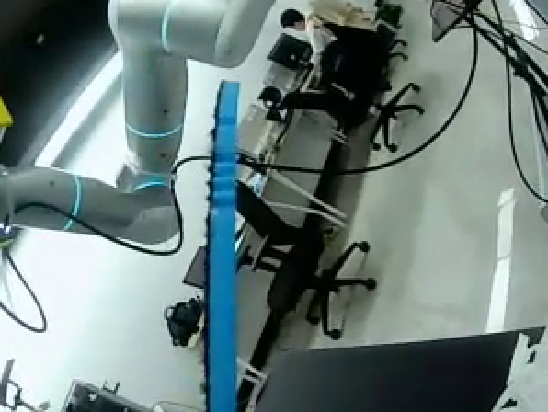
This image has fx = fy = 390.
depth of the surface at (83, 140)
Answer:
326.6 cm
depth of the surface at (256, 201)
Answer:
239.0 cm
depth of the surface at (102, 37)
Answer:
351.5 cm
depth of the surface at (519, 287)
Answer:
121.2 cm
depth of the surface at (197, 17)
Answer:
40.5 cm
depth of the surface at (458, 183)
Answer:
193.8 cm
